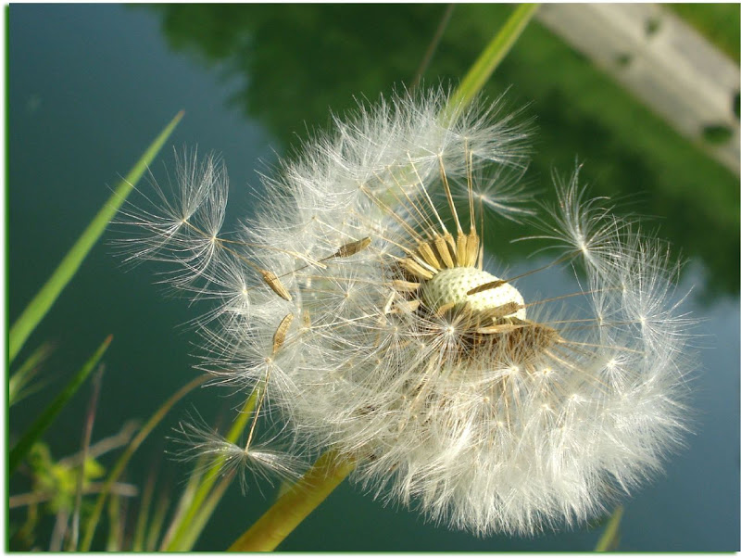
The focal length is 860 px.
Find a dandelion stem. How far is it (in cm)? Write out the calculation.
Pixel: (295, 504)
Endpoints: (232, 551), (345, 458)
Size in the image = √((345 − 232)² + (551 − 458)²) = 146 px
Physical size ≈ 1.1 cm
Distance from the camera = focal length × physical size ÷ size in the image = 860 × 1.1 ÷ 146 = 6.5 cm
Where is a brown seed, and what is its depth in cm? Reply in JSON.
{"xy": [501, 328], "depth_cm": 6.8}
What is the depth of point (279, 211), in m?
0.079
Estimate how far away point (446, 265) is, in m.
0.074
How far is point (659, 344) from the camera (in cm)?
7.6
